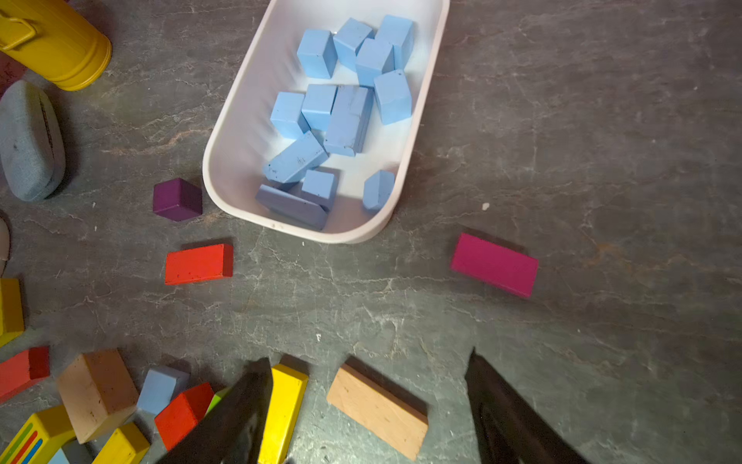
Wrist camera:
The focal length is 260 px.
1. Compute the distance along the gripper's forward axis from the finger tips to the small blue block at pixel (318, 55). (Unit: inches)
9.7 inches
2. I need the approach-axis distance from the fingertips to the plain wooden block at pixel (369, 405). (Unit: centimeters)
5.6 centimeters
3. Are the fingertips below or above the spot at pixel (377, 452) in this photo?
above
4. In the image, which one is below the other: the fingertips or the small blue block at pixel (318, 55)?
the fingertips
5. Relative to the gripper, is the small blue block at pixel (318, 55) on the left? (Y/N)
Y
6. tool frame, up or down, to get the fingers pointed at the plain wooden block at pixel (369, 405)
down
